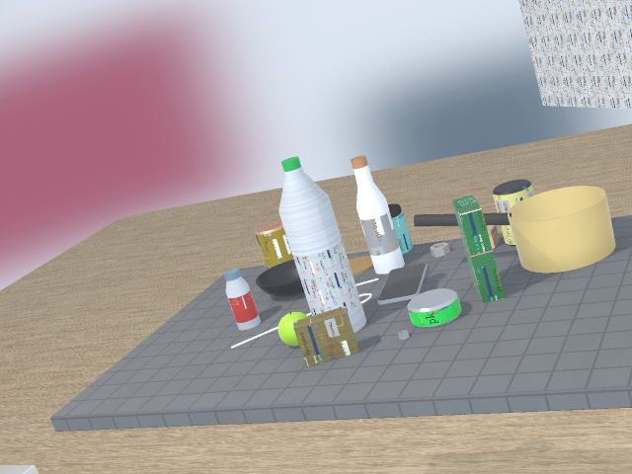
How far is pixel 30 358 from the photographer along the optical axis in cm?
505.9

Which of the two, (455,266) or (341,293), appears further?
(455,266)

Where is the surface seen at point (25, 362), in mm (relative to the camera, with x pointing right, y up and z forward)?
(-1542, -668, 5020)

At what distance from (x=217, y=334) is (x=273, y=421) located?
391mm

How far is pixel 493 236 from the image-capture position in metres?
1.80

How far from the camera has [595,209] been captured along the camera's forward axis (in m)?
1.57

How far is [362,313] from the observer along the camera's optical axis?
1.63m

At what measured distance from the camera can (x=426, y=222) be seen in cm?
170.6

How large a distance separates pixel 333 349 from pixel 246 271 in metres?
0.66

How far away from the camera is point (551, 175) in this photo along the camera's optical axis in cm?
543.1

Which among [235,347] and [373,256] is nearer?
[235,347]

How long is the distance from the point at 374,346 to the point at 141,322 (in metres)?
3.71

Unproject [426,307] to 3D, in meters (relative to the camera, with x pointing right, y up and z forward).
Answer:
(0.178, -0.114, 1.530)

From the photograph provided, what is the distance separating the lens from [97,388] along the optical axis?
172.1 centimetres

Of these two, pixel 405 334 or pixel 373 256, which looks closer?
pixel 405 334

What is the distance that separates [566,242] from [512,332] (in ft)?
0.76

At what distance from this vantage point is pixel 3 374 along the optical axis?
493.9cm
